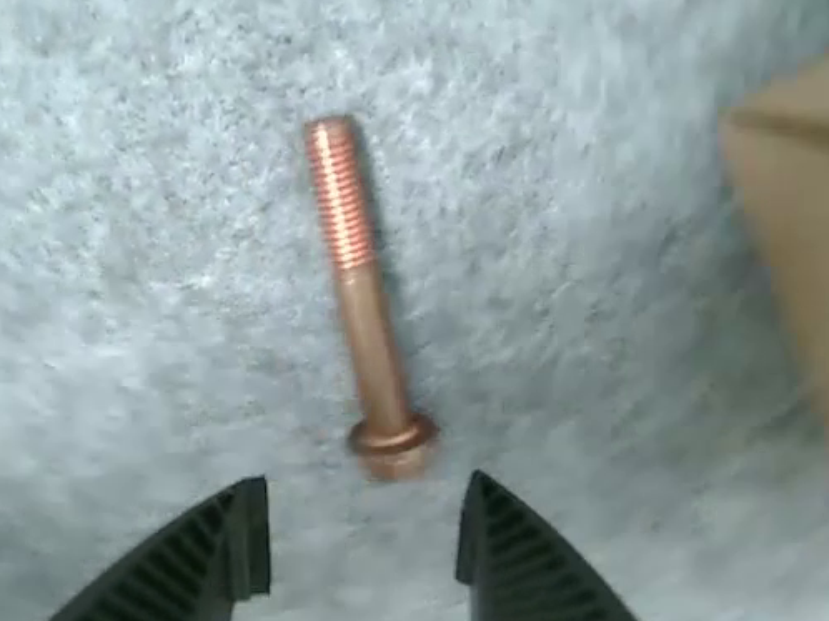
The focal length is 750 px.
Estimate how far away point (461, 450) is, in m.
0.173
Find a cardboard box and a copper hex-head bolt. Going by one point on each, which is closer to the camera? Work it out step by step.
Cardboard box: at (786, 140), depth: about 12.1 cm
Copper hex-head bolt: at (393, 440), depth: about 15.7 cm
Compare the depths: 12.1 < 15.7
Closer: cardboard box
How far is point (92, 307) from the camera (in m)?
0.158
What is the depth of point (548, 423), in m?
0.171
